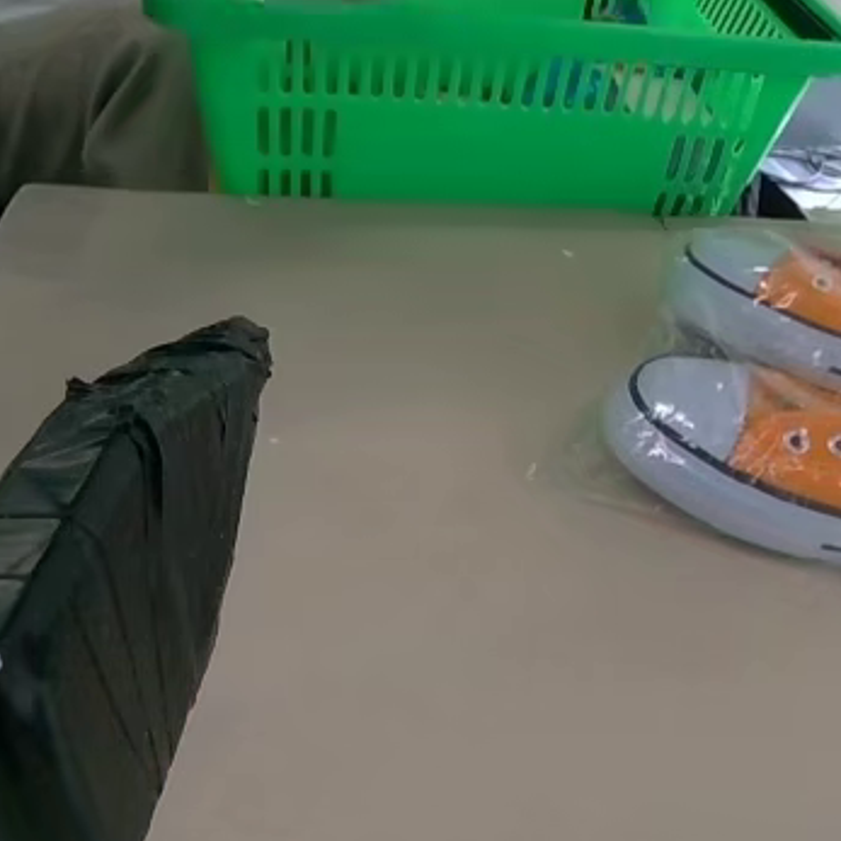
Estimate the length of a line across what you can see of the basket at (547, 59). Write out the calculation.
True span ≈ 34.6 cm
Endpoints: (152, 15), (802, 88)
Span in pixels = √((802 − 152)² + (88 − 15)²) = 654 px
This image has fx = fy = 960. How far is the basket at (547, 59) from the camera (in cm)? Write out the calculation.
Depth = focal length × true span / span in pixels = 960 × 34.6 / 654 = 50.8 cm
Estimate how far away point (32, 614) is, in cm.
5.7
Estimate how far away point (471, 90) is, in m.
0.511
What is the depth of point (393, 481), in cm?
38.7
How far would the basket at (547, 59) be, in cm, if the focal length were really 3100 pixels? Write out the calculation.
Depth = focal length × true span / span in pixels = 3100 × 34.6 / 654 = 164.0 cm
